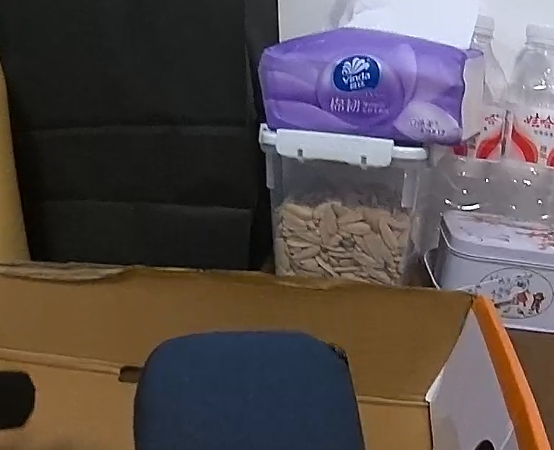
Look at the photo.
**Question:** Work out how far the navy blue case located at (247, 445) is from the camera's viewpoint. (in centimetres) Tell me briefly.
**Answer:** 11.0 cm, roughly.

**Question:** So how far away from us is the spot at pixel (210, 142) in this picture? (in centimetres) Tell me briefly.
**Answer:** Depth: 38.8 cm.

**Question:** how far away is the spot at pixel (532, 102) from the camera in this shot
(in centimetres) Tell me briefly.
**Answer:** 40.3 cm, roughly.

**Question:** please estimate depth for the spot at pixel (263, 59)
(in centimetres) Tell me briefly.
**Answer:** Maybe 35.5 cm.

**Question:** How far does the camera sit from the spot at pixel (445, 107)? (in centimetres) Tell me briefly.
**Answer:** 31.2 cm.

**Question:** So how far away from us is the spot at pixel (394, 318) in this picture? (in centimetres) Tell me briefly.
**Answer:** Maybe 25.7 cm.

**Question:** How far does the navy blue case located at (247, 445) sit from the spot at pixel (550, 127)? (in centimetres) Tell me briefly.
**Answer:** Around 38.8 cm.

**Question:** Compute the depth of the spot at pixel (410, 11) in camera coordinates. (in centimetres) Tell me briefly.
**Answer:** It's 36.6 cm away.

